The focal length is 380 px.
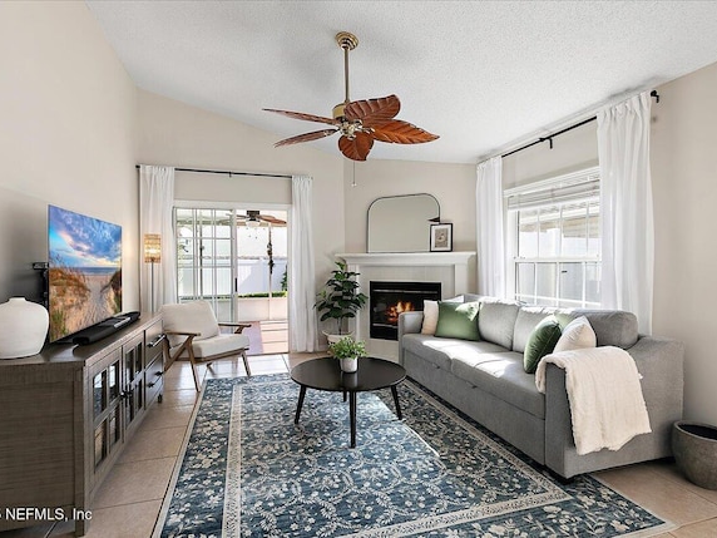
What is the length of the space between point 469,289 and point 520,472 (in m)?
2.90

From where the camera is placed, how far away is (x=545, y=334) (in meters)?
2.74

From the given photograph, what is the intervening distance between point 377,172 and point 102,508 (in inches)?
180

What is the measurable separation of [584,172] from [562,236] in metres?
0.68

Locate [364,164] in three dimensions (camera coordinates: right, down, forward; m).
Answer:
(0.08, -1.47, 5.42)

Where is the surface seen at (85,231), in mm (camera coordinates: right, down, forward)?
(-1806, -249, 2525)

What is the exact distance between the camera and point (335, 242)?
5.51 m

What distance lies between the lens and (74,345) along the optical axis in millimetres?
2113

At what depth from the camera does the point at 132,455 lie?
256cm

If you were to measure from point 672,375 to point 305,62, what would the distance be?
141 inches

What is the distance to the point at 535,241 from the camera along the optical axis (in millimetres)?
4251

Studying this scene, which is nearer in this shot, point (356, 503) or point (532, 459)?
point (356, 503)

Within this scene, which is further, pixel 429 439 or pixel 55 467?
pixel 429 439

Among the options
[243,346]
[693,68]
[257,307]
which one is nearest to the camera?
[693,68]

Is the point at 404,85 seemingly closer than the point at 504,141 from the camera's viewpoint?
Yes

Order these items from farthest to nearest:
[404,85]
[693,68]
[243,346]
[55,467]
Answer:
[243,346]
[404,85]
[693,68]
[55,467]

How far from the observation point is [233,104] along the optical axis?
15.2 ft

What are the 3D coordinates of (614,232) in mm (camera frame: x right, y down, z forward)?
(2015, -286, 3040)

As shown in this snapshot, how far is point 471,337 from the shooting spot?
12.6 feet

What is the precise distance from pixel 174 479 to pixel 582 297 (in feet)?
11.8

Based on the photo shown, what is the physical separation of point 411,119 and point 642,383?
3.05m

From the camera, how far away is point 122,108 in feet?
13.6

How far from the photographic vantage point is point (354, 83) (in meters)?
3.46
